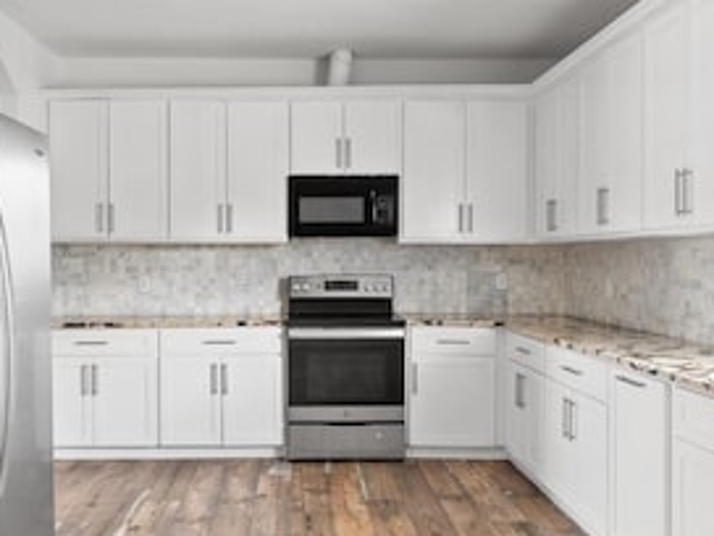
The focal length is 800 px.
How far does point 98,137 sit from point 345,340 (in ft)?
6.84

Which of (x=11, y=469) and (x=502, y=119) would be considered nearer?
(x=11, y=469)

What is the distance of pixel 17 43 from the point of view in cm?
475

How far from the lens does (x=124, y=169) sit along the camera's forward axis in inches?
204

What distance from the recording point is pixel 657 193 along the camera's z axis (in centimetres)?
363

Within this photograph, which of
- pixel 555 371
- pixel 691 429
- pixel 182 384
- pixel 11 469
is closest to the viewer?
pixel 11 469

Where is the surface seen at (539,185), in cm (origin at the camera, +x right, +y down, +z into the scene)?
(115, -53, 525)

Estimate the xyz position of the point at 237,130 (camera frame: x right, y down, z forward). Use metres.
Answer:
(-0.80, -0.91, 5.25)

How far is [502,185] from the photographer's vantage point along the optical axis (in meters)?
5.38

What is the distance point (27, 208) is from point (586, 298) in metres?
3.85

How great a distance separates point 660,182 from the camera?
3.60 meters

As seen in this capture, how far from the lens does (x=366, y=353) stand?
5073mm

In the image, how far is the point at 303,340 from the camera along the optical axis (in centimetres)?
504

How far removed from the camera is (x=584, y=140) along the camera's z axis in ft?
14.7

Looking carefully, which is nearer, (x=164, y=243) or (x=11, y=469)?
(x=11, y=469)

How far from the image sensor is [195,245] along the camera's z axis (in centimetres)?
554

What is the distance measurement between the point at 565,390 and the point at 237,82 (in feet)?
10.2

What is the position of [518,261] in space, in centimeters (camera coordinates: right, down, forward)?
(111, -5, 574)

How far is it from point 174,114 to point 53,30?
89 cm

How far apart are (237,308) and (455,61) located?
233 cm

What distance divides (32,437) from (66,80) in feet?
11.9

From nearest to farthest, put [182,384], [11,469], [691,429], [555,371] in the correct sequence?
[11,469] < [691,429] < [555,371] < [182,384]

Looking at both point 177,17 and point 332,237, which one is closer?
point 177,17
